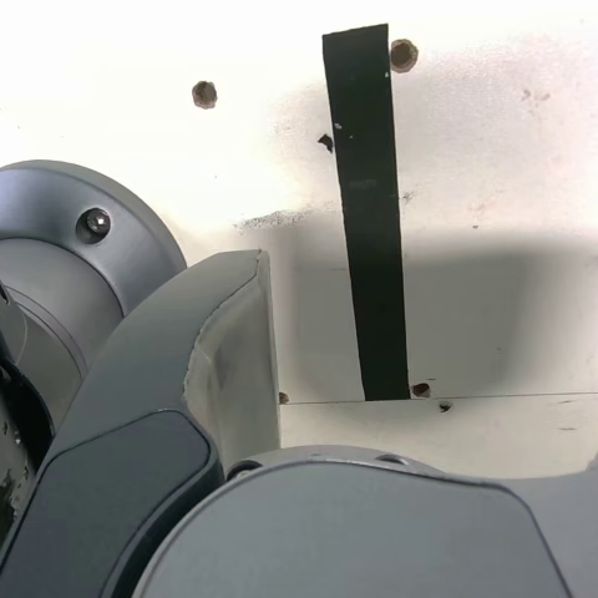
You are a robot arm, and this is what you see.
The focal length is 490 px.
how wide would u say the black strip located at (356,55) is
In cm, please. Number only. 1.9
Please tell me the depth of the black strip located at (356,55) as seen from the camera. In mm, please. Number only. 151
